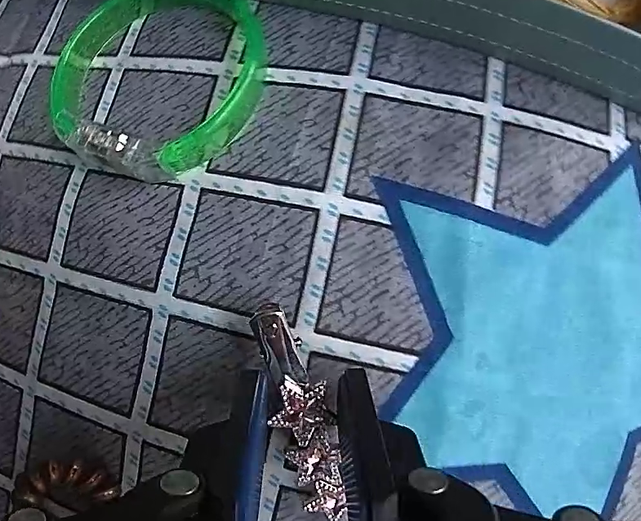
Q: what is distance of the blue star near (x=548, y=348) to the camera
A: 0.130 m.
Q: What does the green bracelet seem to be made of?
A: Plastic
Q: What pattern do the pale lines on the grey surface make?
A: The pale lines cross to form a grid with dark grey squares between them.
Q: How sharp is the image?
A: The image is a little soft and grainy, but the main objects are still clear.
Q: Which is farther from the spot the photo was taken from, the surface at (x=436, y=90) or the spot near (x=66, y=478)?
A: The surface at (x=436, y=90).
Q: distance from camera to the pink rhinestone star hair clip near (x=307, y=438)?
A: 0.128 m.
